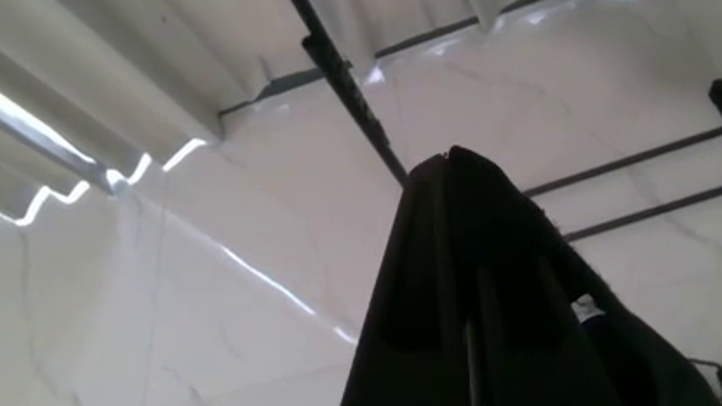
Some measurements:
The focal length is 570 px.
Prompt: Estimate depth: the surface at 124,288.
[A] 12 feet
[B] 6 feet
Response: [B] 6 feet

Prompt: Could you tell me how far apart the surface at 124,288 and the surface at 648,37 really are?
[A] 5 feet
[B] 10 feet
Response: [A] 5 feet

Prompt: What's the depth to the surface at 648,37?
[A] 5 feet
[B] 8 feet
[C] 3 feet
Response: [A] 5 feet

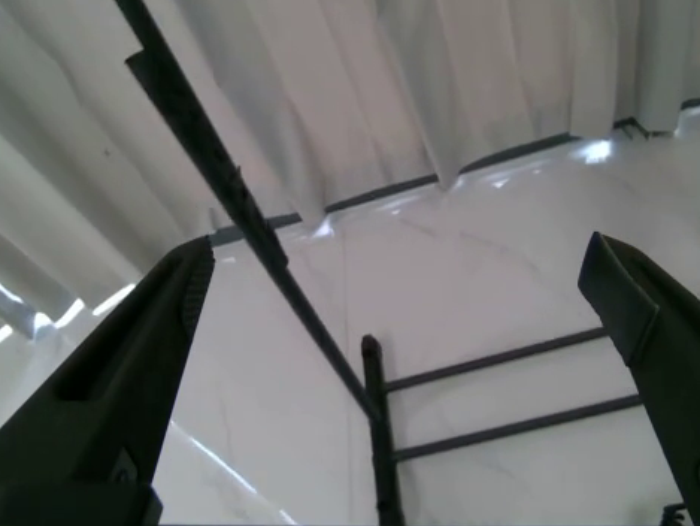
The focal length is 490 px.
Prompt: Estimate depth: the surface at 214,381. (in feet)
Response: 4 feet

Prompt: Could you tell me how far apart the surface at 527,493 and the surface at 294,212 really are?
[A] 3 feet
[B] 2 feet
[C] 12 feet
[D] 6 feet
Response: [A] 3 feet

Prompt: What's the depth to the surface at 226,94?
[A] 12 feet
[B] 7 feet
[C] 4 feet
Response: [C] 4 feet

